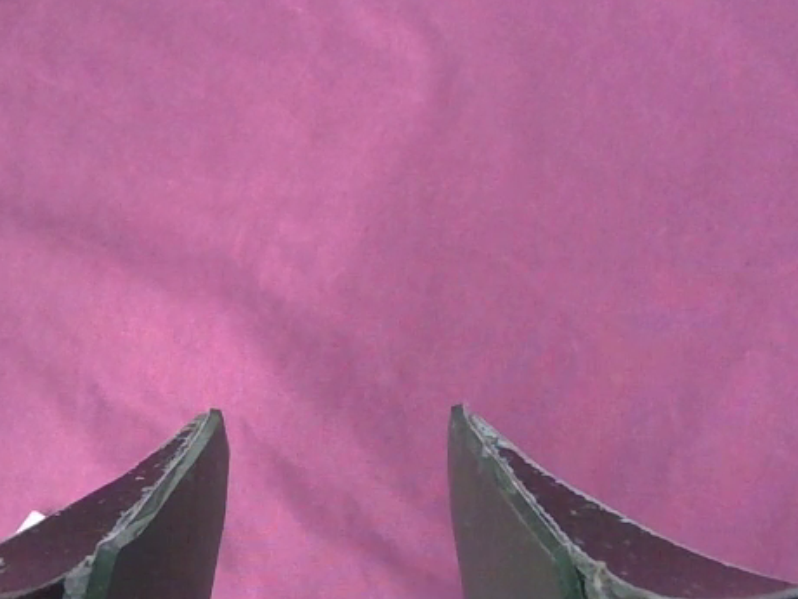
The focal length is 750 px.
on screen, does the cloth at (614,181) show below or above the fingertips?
above
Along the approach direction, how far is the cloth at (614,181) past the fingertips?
approx. 142 mm
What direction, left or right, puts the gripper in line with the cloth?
right
